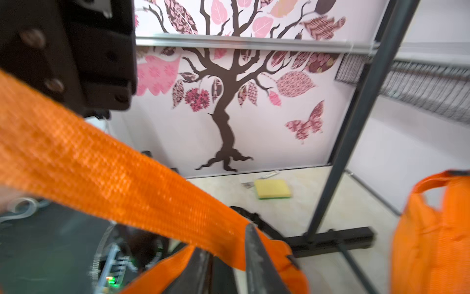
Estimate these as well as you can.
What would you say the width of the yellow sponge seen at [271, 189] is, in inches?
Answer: 2.8 in.
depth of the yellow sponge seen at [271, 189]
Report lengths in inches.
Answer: 22.9 in.
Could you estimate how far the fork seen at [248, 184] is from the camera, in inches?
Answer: 24.3 in.
